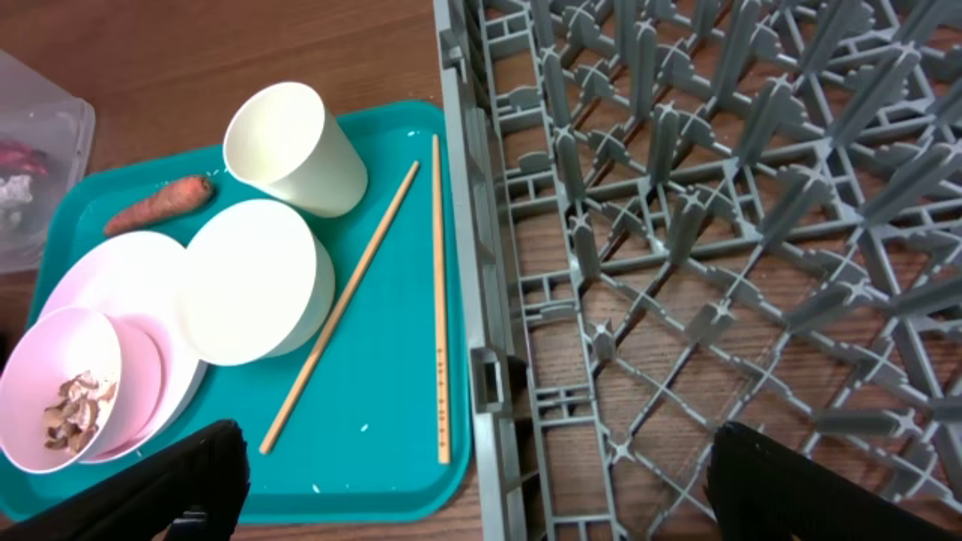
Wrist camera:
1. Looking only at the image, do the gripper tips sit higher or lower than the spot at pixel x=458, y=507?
Higher
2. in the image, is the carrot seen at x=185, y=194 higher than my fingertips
Yes
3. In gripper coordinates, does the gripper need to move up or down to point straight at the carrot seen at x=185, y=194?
Down
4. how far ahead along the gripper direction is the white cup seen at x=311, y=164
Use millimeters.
249 millimeters
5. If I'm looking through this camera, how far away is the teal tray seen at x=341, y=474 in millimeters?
328 millimeters
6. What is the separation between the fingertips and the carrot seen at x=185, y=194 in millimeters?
413 millimeters
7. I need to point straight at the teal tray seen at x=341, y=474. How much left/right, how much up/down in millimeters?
Left: 92 millimeters; down: 192 millimeters
